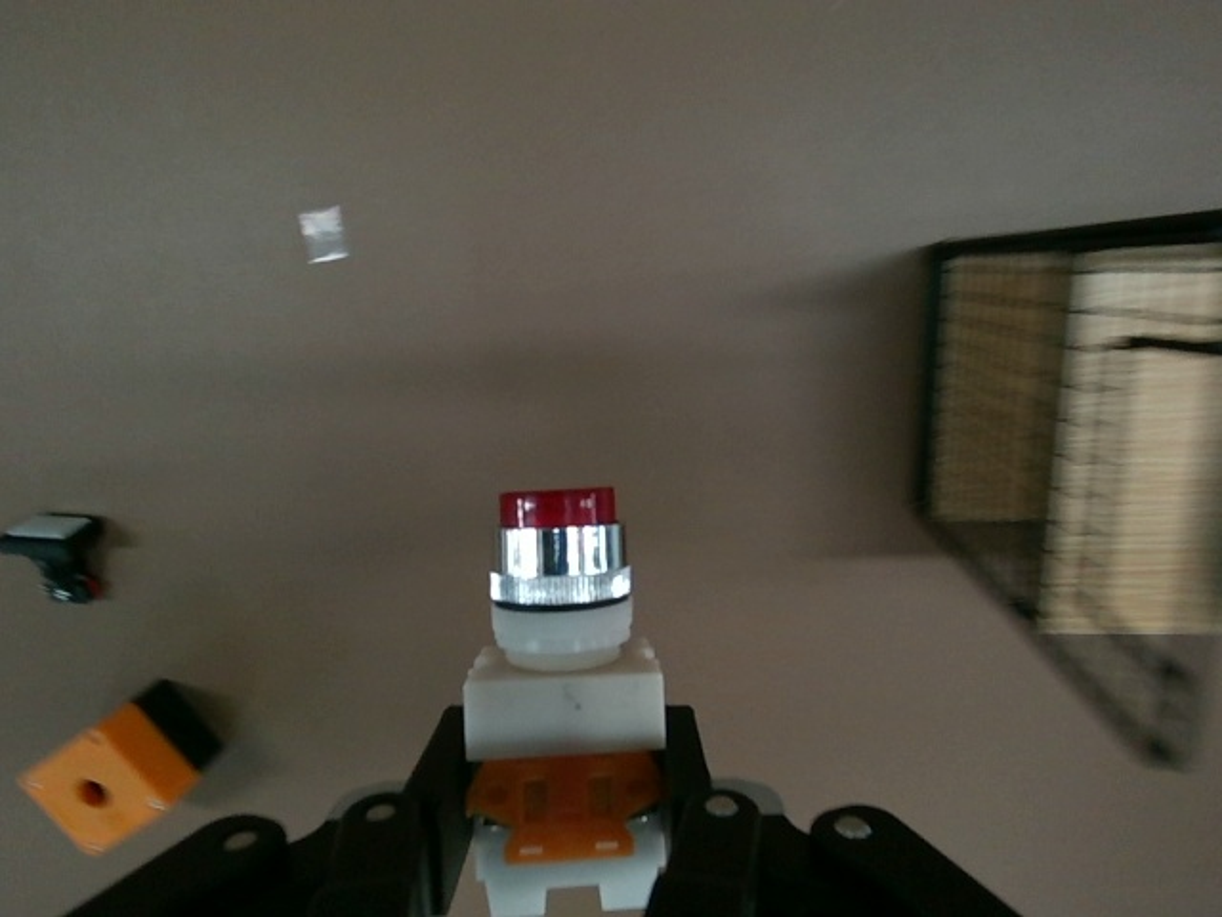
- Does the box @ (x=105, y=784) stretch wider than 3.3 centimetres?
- yes
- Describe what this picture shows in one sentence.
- A black gripper holds a red-topped push button or indicator with a metal ring and a white and orange body above a plain brownish surface, with an orange and black box, a small black part, a small clear or silvery piece and a dark wire basket around it.
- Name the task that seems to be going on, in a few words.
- Picking up and moving a push-button part
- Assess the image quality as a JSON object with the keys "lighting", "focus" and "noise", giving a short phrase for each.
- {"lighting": "dim, with soft shadows", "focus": "held object fairly sharp, basket on the right blurry", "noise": "somewhat grainy"}
